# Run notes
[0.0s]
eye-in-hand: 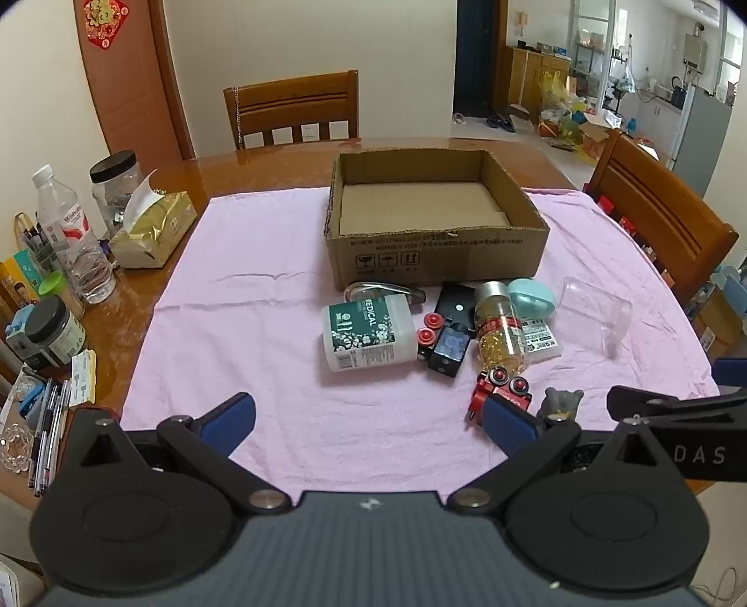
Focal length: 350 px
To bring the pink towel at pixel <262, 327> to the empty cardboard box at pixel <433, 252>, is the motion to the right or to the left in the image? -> right
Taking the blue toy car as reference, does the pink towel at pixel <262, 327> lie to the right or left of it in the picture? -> left
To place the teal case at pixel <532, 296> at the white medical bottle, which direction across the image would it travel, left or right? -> left
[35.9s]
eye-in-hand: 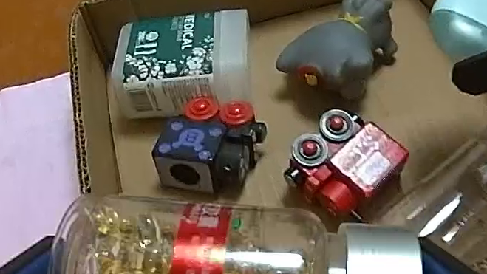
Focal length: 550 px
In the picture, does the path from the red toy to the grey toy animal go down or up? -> up
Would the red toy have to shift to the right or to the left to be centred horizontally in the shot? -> left
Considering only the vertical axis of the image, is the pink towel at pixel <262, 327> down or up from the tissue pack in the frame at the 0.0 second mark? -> down
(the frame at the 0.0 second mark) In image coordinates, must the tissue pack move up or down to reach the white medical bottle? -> down
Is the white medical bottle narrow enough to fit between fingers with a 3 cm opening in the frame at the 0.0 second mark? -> no
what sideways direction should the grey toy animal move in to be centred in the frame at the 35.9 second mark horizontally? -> left
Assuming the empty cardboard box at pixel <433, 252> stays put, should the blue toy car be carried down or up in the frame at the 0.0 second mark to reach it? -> up
